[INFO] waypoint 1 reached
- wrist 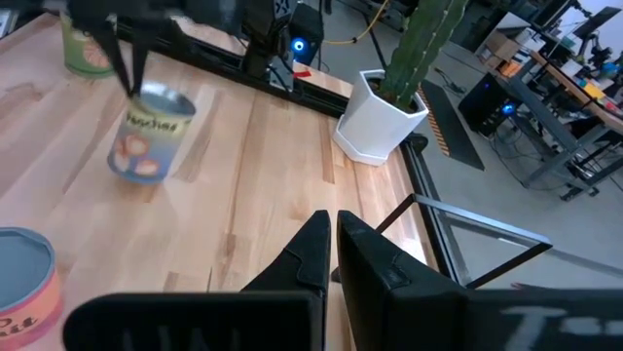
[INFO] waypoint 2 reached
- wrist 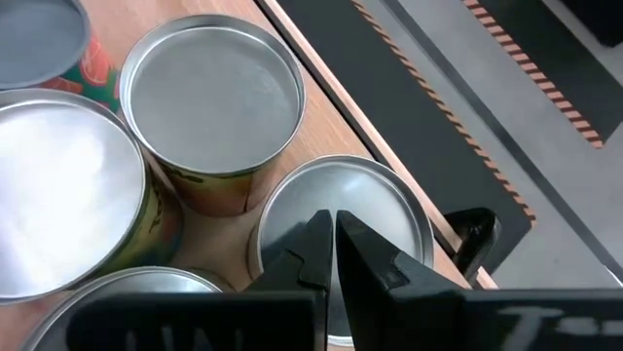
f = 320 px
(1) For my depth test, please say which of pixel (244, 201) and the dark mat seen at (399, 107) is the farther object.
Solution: the dark mat seen at (399, 107)
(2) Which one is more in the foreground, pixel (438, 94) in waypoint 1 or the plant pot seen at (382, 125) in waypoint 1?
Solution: the plant pot seen at (382, 125) in waypoint 1
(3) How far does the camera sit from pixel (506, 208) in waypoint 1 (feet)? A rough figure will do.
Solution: approximately 9 ft
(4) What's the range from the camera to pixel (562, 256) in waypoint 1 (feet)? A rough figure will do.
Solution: approximately 8 ft
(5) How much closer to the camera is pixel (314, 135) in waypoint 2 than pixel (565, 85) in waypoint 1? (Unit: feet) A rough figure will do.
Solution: 9 ft
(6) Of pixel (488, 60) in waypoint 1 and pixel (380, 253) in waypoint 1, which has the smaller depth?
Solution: pixel (380, 253) in waypoint 1
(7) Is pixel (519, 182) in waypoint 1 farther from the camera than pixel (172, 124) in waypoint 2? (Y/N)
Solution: Y
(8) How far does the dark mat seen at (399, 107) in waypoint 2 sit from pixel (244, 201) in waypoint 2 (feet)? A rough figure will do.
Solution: approximately 4 ft
